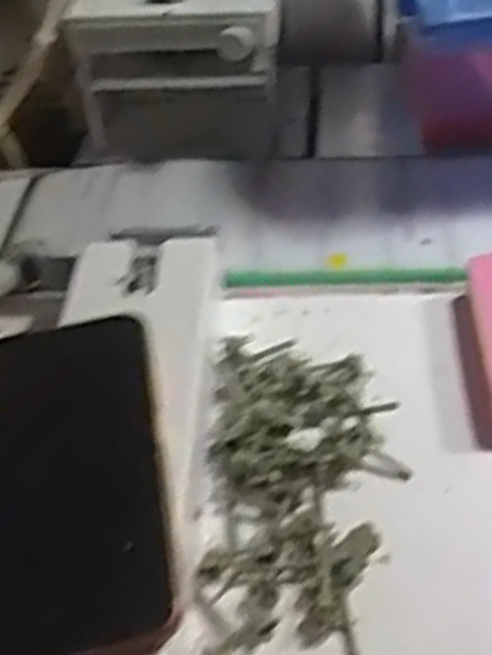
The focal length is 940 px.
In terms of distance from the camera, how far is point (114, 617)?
1.180 ft

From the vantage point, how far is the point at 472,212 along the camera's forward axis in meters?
0.559

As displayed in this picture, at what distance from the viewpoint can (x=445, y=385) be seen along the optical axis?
1.566ft

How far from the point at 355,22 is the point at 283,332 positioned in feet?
1.021

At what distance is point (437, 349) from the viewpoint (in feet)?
1.631

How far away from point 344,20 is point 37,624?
0.505m

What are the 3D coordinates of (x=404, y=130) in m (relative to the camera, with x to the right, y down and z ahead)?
(0.128, -0.160, 0.744)

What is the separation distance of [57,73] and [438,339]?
0.343 metres

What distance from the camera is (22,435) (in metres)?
0.415

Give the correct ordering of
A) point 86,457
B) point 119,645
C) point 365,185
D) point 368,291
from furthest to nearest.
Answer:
1. point 365,185
2. point 368,291
3. point 86,457
4. point 119,645

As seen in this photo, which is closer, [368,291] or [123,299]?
[123,299]

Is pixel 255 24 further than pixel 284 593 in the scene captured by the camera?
Yes

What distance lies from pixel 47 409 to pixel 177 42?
0.259 metres

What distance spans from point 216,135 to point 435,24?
0.734ft

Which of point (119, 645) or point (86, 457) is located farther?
point (86, 457)

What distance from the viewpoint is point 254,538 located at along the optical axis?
1.391 feet

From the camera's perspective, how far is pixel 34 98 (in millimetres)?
674

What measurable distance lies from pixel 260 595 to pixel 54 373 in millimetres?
131

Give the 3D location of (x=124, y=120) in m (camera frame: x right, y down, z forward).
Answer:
(-0.088, -0.151, 0.683)

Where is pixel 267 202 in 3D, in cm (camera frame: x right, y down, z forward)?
(1.3, -7.9, 58.9)

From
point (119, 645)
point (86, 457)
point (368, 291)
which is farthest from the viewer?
point (368, 291)

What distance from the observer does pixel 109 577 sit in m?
0.369

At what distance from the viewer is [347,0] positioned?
696 mm
